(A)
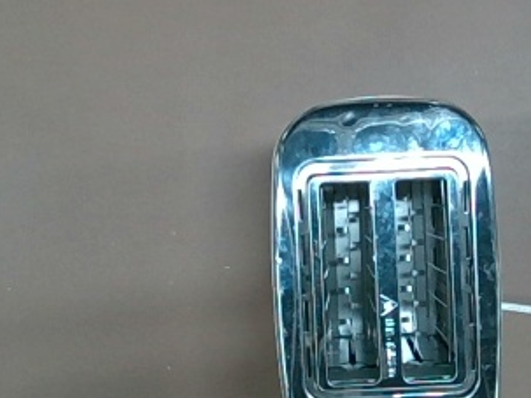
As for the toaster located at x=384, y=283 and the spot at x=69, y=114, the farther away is the spot at x=69, y=114.
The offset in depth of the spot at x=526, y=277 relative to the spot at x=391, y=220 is 0.16 metres.
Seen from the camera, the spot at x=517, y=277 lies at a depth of 0.62 metres.
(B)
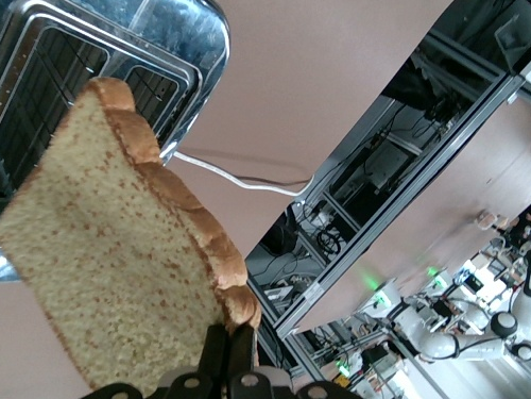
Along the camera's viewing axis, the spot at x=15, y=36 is 0.19 metres out.
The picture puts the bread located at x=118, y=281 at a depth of 0.18 metres.
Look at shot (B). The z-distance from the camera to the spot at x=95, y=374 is 0.18 metres.
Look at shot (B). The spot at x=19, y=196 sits 0.20 metres from the camera.
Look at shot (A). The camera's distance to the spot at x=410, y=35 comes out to 0.63 metres.
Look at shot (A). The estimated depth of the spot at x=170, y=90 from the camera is 0.65 metres.
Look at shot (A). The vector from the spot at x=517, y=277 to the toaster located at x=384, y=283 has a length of 0.22 metres.
